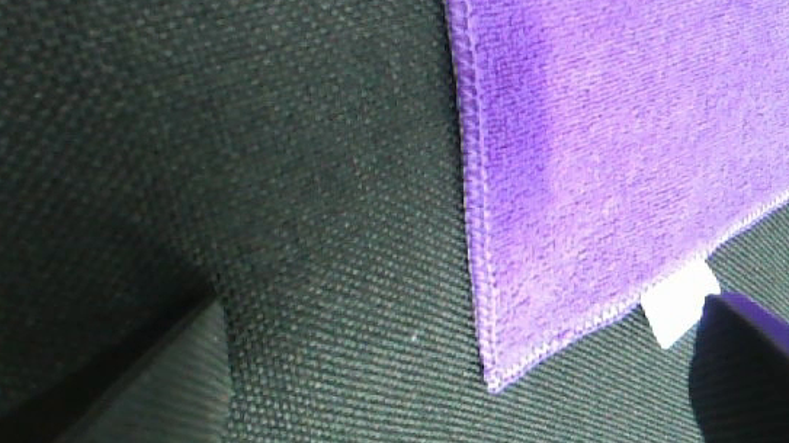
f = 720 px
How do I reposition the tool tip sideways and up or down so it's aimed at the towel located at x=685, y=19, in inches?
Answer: right: 2.2 and up: 1.6
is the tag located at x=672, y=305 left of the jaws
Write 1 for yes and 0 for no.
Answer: 0
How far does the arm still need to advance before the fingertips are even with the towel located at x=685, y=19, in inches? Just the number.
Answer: 2.9
